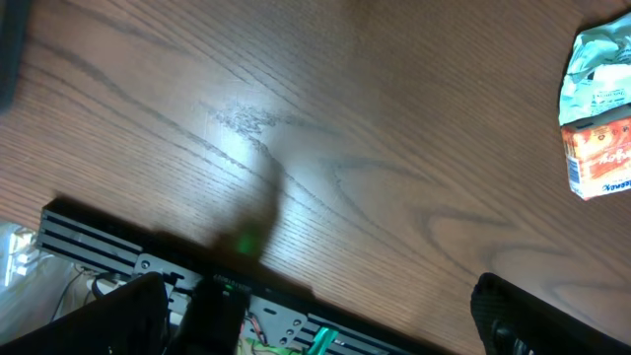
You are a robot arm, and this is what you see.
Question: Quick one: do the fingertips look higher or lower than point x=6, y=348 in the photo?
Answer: higher

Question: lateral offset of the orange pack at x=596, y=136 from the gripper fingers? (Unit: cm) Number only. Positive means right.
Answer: +24.1

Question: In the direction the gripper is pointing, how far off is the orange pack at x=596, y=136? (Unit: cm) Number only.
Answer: 19.1

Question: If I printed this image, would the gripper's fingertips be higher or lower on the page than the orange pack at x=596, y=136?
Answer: lower

